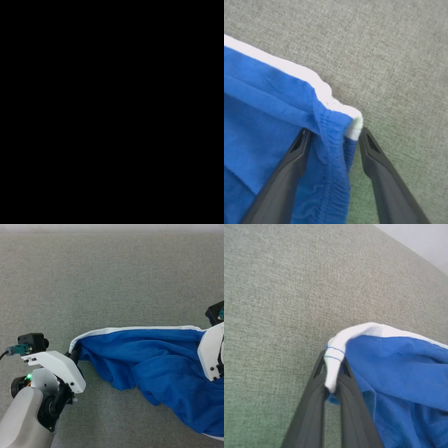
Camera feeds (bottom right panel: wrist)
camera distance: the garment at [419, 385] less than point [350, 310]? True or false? true
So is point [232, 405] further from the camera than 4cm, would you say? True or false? true
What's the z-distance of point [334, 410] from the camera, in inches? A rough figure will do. 5in
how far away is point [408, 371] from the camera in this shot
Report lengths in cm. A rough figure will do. 14cm
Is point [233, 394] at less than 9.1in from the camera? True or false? true
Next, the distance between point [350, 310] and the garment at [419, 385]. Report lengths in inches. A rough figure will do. 4in
